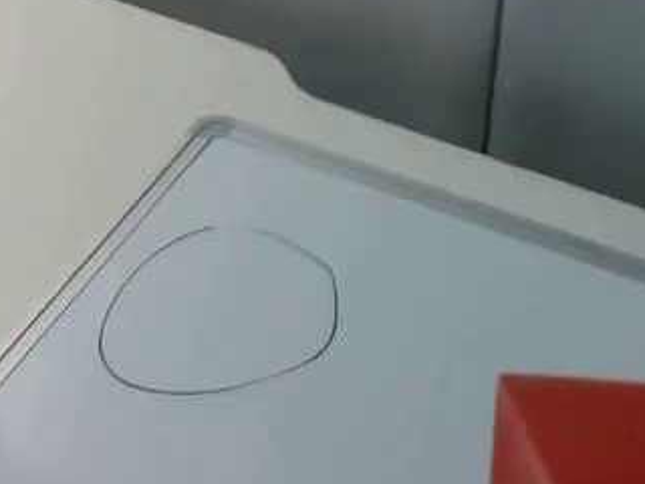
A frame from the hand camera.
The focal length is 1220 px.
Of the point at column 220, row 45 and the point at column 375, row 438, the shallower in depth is the point at column 375, row 438.
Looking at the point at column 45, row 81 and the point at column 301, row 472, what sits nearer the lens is the point at column 301, row 472.
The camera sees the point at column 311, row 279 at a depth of 27.6 in.
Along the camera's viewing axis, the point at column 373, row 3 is 33.1 in out.
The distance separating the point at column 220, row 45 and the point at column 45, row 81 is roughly 4.9 in.
